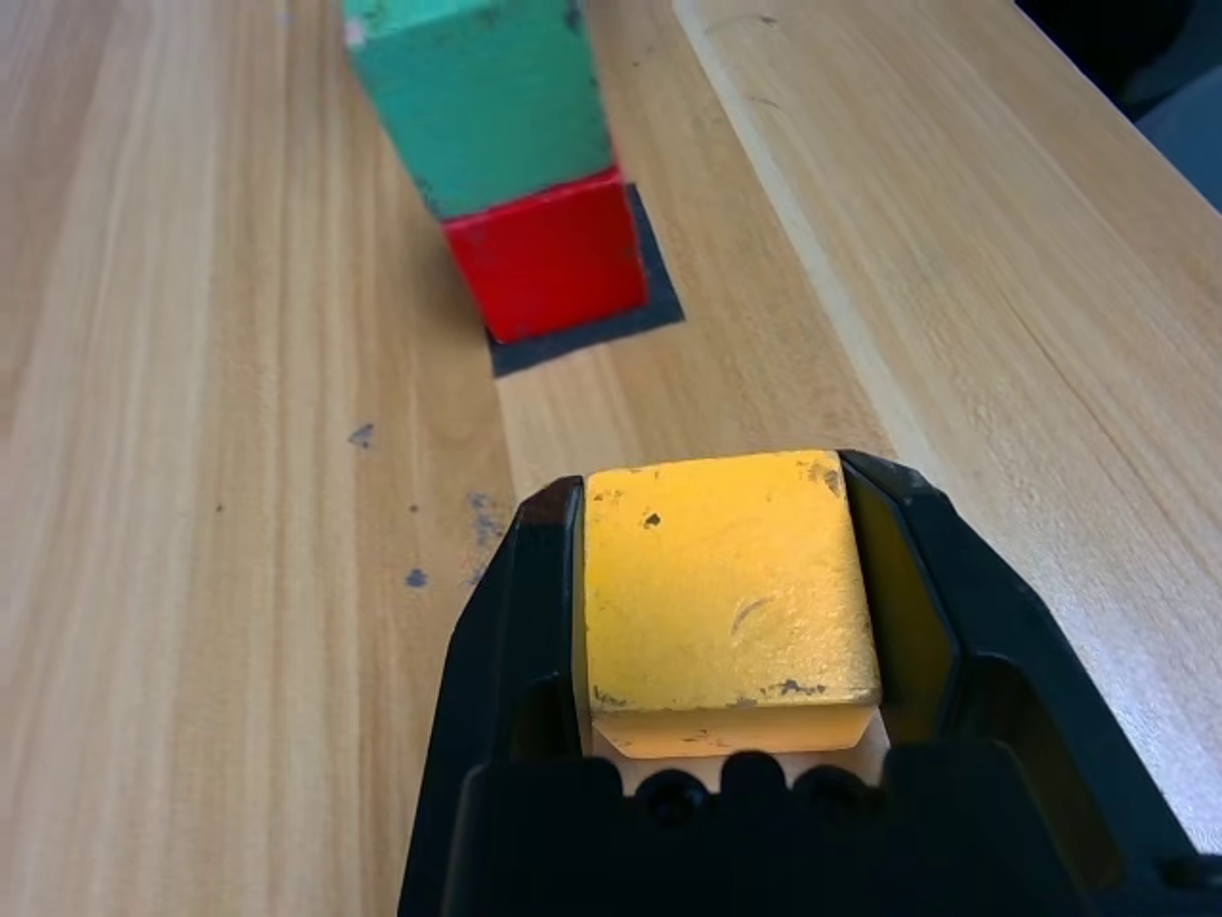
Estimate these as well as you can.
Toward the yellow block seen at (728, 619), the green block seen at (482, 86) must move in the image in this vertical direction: down.
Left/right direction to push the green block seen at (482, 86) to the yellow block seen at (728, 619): right.
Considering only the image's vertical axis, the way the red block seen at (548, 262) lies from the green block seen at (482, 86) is down.
